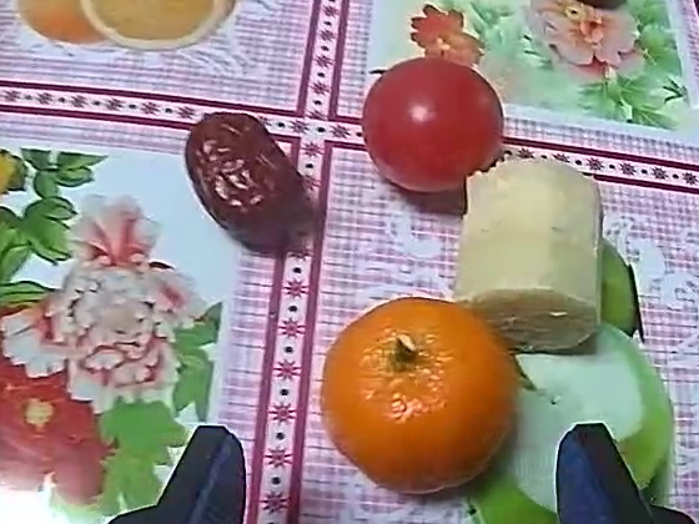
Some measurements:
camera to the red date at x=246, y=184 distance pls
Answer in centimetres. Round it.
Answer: ~16 centimetres
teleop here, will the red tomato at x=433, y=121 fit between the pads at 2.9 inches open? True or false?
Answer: true
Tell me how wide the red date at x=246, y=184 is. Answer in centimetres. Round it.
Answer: ~2 centimetres
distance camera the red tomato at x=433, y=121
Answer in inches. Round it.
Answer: ~6 inches
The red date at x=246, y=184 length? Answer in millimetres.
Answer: ~32 millimetres
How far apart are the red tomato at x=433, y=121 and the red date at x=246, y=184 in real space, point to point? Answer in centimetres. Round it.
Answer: ~4 centimetres
